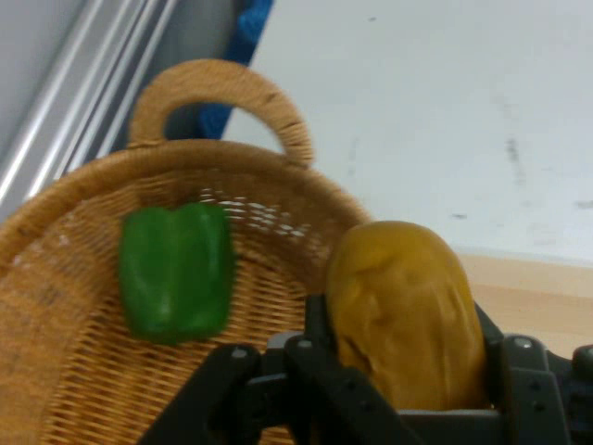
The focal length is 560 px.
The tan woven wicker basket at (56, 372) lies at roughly 34.7 cm from the camera.
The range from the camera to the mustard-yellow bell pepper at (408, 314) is 14.3 cm.
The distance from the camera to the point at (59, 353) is 35.0 cm.
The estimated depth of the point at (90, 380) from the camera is 34.7 cm.
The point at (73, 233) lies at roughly 34.5 cm from the camera.
